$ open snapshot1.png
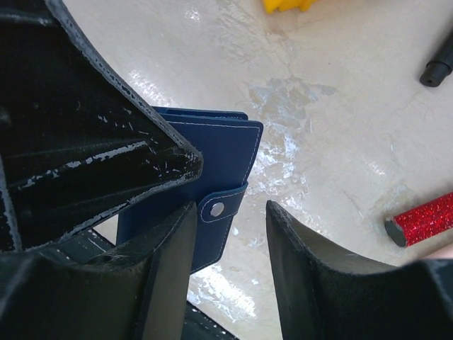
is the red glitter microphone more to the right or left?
right
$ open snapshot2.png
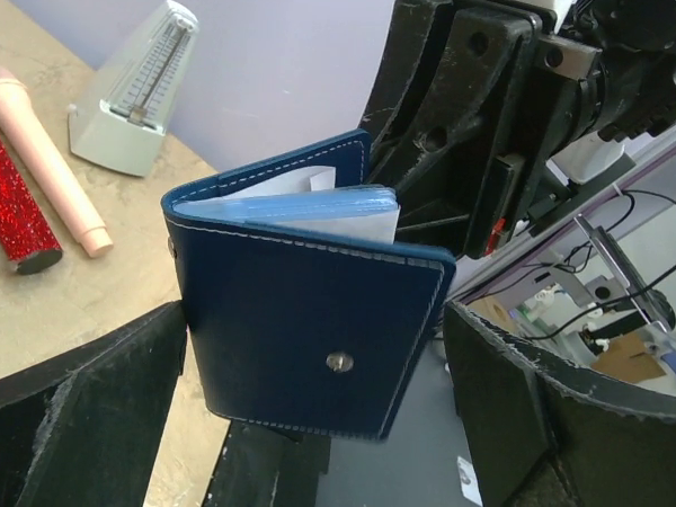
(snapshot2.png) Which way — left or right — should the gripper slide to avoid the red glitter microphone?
right
